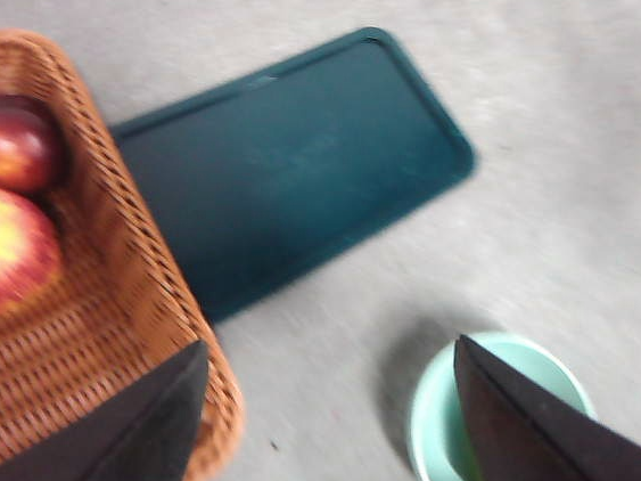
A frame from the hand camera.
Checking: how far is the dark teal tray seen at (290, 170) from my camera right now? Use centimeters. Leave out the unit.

39.6

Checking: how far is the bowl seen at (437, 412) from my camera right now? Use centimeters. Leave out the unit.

35.9

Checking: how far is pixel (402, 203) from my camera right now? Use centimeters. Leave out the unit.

40.6

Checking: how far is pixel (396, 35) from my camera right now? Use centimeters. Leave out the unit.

46.1

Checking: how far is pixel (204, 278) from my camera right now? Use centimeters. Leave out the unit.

35.6

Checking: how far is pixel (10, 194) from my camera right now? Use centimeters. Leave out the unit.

28.3

